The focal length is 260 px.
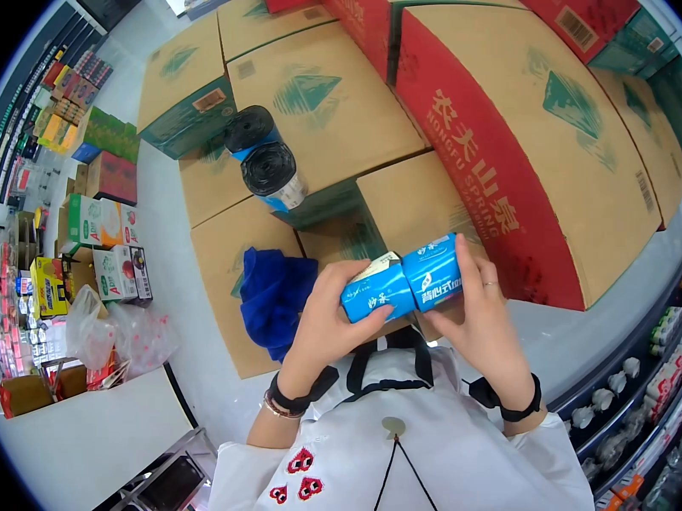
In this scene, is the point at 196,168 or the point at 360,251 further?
the point at 196,168

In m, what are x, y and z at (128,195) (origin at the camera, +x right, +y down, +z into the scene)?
(-1.660, -0.473, 1.500)

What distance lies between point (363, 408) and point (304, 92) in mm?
505

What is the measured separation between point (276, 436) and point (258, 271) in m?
0.316

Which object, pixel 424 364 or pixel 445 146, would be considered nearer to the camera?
pixel 445 146

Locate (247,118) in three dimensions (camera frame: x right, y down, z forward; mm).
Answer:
(-132, -189, 311)

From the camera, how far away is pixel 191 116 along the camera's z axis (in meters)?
0.491

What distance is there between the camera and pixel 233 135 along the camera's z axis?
1.012ft

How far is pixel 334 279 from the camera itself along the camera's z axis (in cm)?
30.1

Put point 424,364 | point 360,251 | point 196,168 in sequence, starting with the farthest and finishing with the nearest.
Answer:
point 196,168
point 360,251
point 424,364

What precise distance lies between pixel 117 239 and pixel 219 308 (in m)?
1.562

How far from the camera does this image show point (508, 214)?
9.82 inches

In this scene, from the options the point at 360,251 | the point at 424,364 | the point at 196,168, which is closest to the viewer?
the point at 424,364

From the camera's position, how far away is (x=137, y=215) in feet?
5.261

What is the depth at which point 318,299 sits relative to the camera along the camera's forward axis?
30.7 centimetres

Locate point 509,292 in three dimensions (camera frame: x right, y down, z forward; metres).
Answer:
(0.237, 0.051, 0.313)

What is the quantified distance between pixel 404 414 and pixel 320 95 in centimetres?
49.6

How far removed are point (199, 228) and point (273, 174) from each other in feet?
1.268

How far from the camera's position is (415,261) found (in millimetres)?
298

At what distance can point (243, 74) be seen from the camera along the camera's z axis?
41.1 cm

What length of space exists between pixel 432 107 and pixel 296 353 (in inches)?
14.36

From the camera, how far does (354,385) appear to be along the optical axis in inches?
16.91

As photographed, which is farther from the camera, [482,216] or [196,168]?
[196,168]
